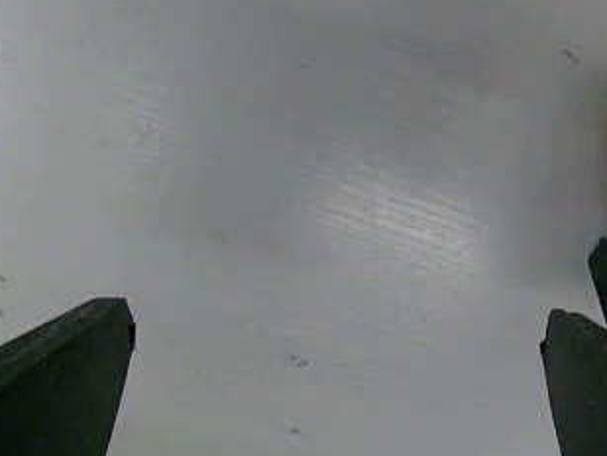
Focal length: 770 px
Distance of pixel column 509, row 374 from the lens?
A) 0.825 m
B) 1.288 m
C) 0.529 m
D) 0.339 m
D
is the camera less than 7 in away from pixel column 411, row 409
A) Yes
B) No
B
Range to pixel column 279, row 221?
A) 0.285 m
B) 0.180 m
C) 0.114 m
A
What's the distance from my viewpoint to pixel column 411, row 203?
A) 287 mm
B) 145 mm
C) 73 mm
A
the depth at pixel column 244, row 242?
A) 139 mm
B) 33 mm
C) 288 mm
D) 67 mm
C
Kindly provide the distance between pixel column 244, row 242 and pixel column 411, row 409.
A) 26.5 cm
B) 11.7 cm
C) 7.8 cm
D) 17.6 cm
B
